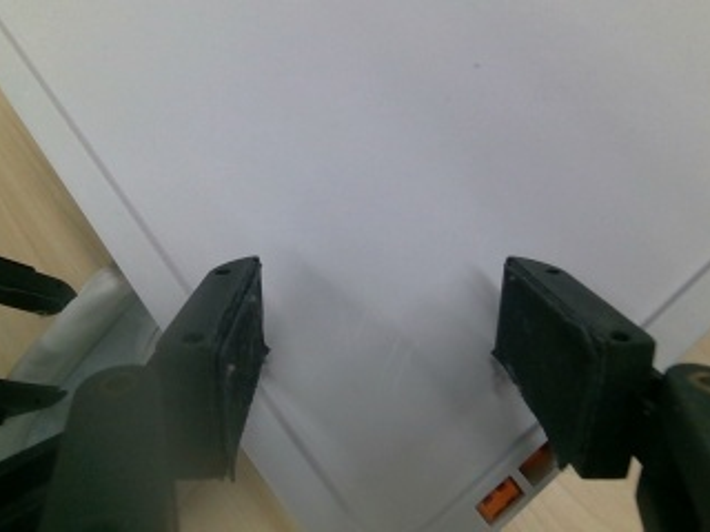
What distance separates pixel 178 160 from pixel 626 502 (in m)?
0.277

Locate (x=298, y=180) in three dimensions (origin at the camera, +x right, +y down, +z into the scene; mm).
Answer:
(-18, -28, 155)

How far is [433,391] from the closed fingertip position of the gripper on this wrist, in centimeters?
2.7

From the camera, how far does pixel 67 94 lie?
163 millimetres

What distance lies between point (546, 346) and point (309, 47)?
0.452 ft

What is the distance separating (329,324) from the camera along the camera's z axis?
0.128 m

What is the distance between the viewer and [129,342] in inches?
10.79

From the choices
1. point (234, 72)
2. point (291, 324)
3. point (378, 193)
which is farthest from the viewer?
point (234, 72)

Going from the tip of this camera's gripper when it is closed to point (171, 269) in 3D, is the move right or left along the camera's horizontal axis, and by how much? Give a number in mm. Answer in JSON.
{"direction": "left", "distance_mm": 57}

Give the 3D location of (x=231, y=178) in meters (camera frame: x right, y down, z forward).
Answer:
(-0.040, -0.029, 0.156)

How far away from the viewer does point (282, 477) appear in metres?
0.105

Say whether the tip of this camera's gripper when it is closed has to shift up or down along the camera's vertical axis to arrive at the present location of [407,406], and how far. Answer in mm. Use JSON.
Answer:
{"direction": "down", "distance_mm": 27}

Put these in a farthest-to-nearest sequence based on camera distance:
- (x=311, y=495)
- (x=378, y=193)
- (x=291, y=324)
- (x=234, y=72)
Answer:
(x=234, y=72) > (x=378, y=193) > (x=291, y=324) > (x=311, y=495)

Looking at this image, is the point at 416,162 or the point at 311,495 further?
the point at 416,162

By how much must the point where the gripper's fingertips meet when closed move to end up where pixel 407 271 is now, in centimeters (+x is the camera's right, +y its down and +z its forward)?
(0.9, -0.5, 2.2)

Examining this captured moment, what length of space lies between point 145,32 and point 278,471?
15.9 cm

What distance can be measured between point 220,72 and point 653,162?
0.481ft

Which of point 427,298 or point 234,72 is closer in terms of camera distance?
point 427,298

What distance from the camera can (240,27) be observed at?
175 millimetres

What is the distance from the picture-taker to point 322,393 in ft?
0.381

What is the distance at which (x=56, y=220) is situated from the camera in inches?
11.60

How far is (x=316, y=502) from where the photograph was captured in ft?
0.336

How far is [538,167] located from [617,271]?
0.042 m

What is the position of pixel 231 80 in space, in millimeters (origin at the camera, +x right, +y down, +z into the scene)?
(-44, -66, 169)

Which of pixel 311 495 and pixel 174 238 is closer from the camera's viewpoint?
pixel 311 495

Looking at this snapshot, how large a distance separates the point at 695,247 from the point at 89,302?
28.0cm

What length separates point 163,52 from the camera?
0.563 ft
